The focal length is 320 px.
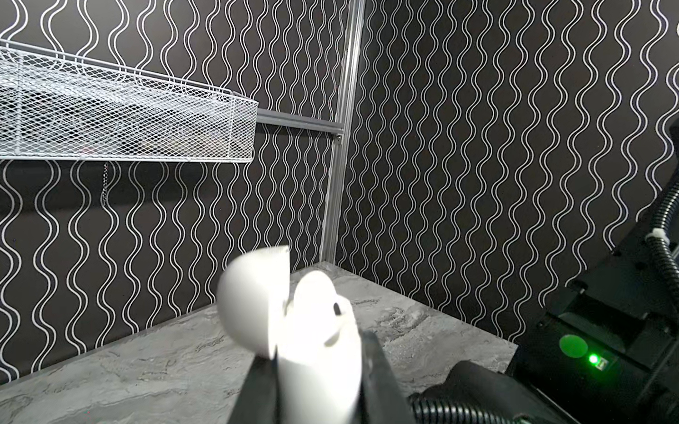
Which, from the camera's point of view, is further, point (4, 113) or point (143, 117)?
point (143, 117)

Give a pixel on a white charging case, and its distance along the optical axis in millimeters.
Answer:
(316, 377), 74 millimeters

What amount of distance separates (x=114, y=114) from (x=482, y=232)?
30.37 inches

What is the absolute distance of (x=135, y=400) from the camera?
1.491 feet

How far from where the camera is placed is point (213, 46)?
60.6 cm

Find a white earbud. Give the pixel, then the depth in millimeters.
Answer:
(316,303), 90 millimeters

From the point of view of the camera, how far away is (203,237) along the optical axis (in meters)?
0.686

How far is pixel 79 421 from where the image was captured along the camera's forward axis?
1.349ft

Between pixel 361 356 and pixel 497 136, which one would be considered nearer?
pixel 361 356

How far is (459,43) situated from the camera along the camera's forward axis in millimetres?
765

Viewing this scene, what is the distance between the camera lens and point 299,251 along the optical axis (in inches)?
38.05

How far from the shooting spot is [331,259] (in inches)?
42.31

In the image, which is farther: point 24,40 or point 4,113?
point 24,40

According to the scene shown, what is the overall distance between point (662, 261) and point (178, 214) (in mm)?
672

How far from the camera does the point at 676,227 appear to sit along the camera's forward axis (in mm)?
247

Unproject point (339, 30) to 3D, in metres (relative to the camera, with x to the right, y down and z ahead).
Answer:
(-0.001, -0.512, 0.903)

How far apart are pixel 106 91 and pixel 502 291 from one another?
859 mm

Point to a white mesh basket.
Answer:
(74, 111)

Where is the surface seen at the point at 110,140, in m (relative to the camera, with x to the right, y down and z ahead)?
(-0.290, -0.085, 0.380)

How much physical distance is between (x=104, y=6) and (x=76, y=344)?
0.511 metres
